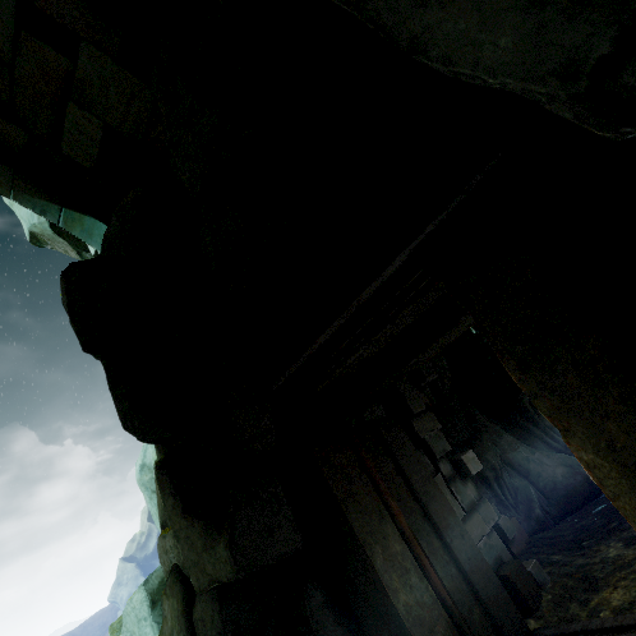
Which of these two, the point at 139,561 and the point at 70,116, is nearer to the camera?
the point at 70,116

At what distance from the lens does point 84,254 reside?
868 centimetres

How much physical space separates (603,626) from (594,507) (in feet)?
15.0

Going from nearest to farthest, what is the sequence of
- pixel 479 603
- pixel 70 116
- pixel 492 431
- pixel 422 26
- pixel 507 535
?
pixel 422 26, pixel 479 603, pixel 70 116, pixel 507 535, pixel 492 431

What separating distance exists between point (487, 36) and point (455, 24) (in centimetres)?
13

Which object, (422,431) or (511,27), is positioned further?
(422,431)

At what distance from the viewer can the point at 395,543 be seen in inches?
157

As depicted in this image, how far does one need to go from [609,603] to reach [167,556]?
5584mm

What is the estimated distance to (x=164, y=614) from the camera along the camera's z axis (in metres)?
5.50

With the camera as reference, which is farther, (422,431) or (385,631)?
(422,431)

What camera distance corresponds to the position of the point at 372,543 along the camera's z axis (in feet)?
12.5

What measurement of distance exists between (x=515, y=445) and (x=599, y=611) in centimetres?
480

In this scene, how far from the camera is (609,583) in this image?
4892mm

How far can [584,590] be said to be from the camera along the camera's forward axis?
4947mm

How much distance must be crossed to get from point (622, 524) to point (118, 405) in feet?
24.8

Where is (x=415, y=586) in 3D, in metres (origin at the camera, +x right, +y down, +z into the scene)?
(0.93, 2.61, 3.79)

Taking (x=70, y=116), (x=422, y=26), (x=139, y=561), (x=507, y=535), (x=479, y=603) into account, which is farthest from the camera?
(x=139, y=561)

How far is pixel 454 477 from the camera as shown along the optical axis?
5933 mm

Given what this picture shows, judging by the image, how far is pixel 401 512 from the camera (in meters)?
4.42

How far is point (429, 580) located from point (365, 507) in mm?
911

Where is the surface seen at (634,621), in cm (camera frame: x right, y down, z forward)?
(307, 298, 391)

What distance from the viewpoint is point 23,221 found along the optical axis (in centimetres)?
807

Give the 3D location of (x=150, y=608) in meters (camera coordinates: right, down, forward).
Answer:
(-4.70, 8.12, 10.57)
